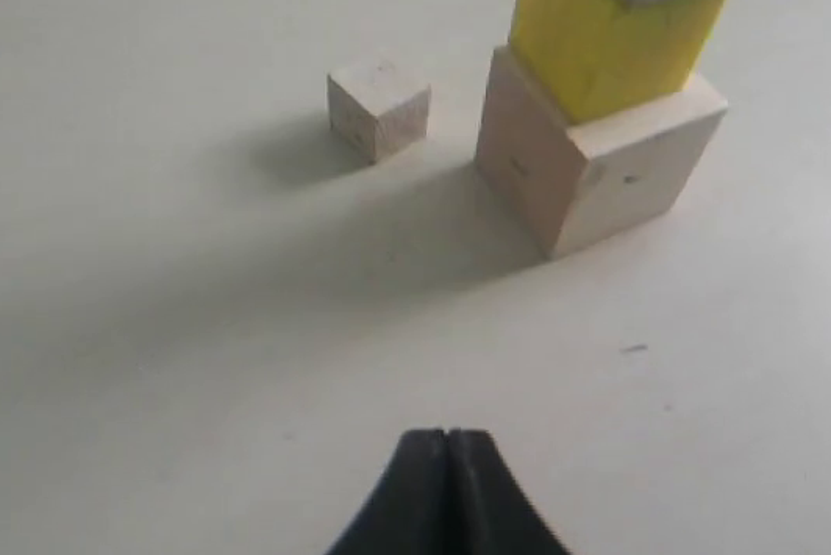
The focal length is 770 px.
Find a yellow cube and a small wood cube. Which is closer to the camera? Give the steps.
Yellow cube: pixel (606, 58), depth ≈ 30.7 cm
Small wood cube: pixel (380, 107), depth ≈ 39.1 cm
Comparison: 30.7 < 39.1
Closer to the camera: yellow cube
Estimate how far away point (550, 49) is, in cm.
33.2
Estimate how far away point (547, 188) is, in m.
0.367
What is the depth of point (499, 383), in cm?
35.3
